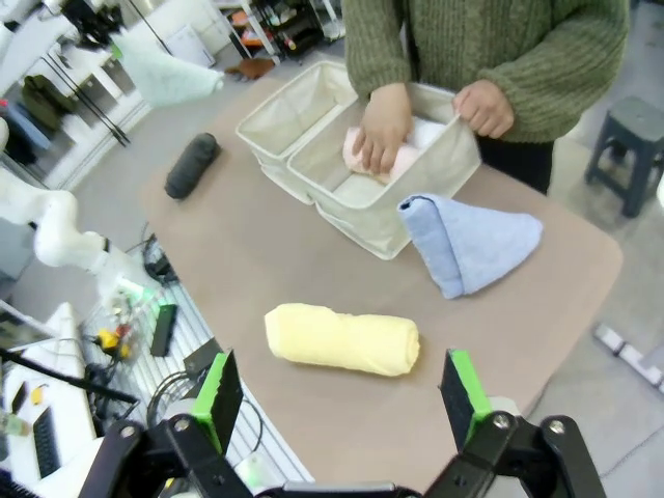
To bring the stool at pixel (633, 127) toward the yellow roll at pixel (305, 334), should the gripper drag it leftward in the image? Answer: yes
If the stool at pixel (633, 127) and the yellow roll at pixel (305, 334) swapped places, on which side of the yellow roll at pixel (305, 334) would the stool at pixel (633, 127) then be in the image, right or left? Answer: left
